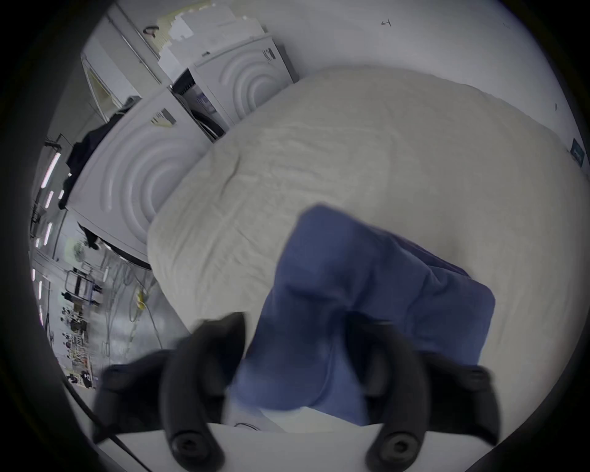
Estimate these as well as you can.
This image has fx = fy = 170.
Input: Tell me the distance between the camera and the surface at (441, 175). (in cm) A rough figure will do. Format: JSON
Output: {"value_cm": 18}
Input: Quick one: depth of the surface at (367, 212), in cm? A rough figure will do. Format: JSON
Output: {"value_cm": 20}
Input: What's nearer the camera in this picture, the surface at (335, 119) or the surface at (232, 106)? Format: JSON
Output: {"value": "surface at (335, 119)"}
Input: Given the surface at (400, 162) and the surface at (242, 86), return the one farther from the camera. Format: JSON
Output: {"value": "surface at (242, 86)"}
Input: The surface at (242, 86) and the surface at (439, 169): distance, in cm? A rough figure will do. Format: JSON
Output: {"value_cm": 84}
Input: depth of the surface at (439, 169)
(in cm) A rough figure will do. Format: JSON
Output: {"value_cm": 18}
